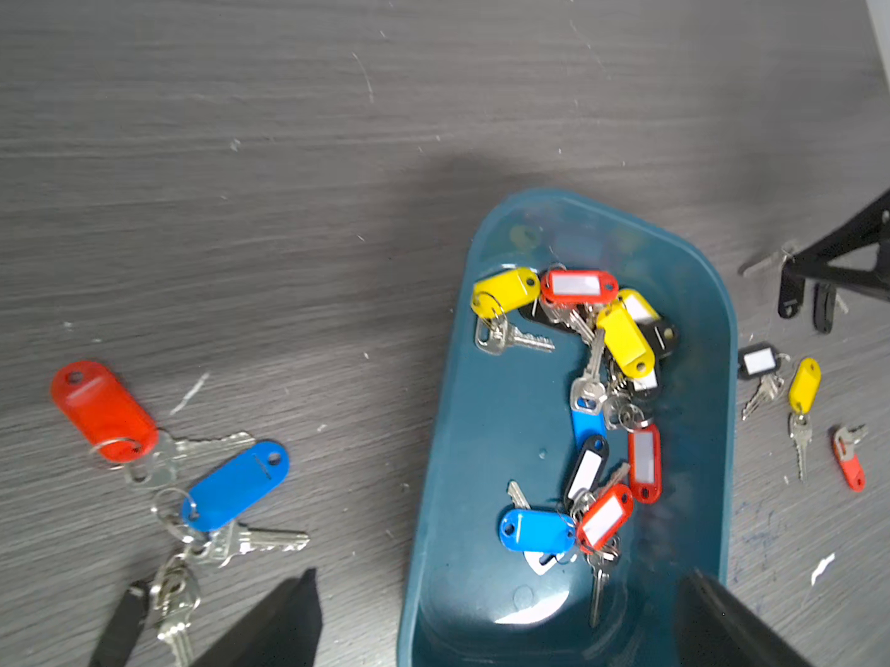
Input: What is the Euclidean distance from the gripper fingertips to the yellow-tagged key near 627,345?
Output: 204 millimetres
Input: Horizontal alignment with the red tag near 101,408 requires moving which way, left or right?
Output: Left
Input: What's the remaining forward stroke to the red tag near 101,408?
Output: 96 millimetres
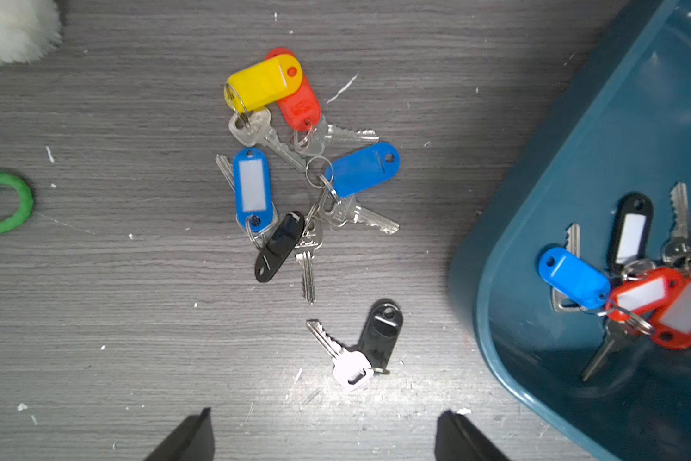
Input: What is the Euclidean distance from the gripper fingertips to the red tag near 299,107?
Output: 164 millimetres
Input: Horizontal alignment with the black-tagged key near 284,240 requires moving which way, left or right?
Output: Left
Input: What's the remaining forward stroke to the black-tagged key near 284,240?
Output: 111 millimetres
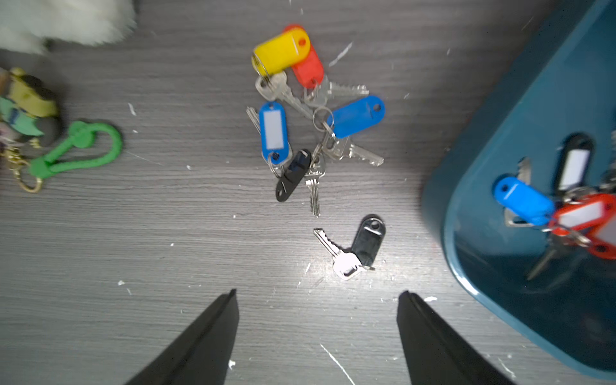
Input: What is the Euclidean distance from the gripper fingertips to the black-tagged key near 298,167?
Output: 103 millimetres
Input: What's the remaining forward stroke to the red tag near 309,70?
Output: 130 millimetres
